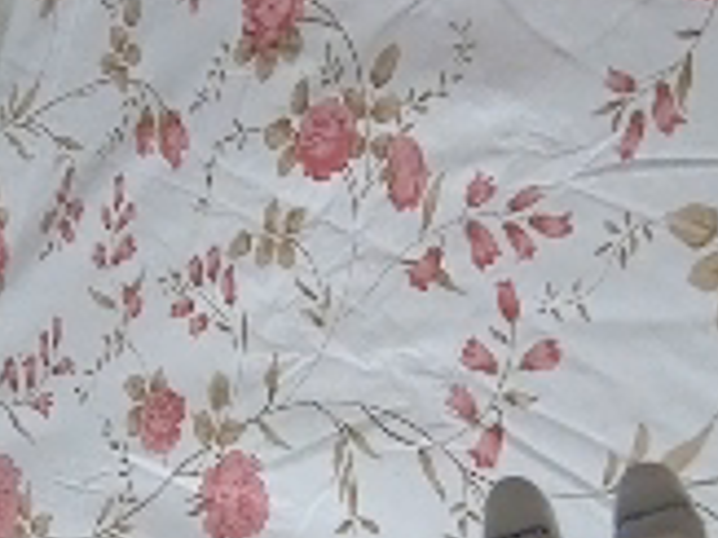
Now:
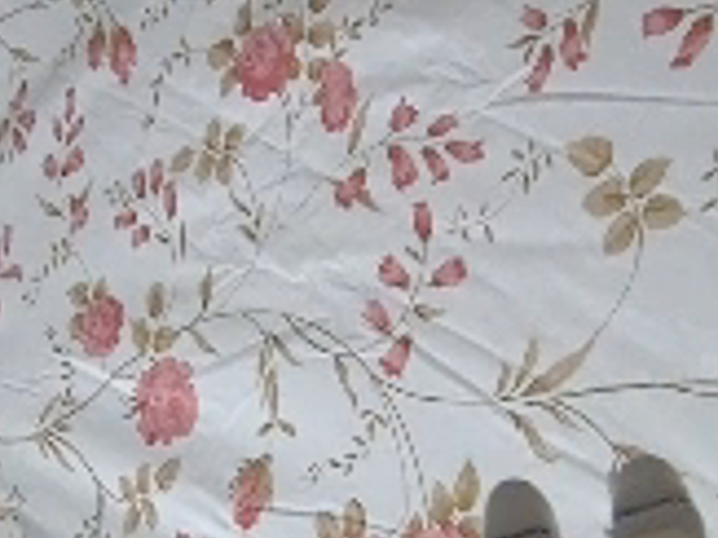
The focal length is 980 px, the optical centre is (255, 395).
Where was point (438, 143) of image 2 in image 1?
[520, 218]
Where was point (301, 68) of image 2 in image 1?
[365, 145]
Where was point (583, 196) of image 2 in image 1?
[689, 269]
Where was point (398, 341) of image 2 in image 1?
[488, 430]
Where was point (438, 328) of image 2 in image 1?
[533, 415]
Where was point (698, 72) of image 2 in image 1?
out of view
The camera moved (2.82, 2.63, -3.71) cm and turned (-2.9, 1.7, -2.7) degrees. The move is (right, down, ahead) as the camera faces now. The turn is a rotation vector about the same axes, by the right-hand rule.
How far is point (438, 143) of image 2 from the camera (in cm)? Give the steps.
Match in image 1: (520, 218)
Lens distortion: small, but non-square pixels can throw off triangulation
Depth ~ 58.7 cm
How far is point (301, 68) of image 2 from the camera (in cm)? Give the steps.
Match in image 1: (365, 145)
Lens distortion: small, but non-square pixels can throw off triangulation
Depth ~ 64.8 cm
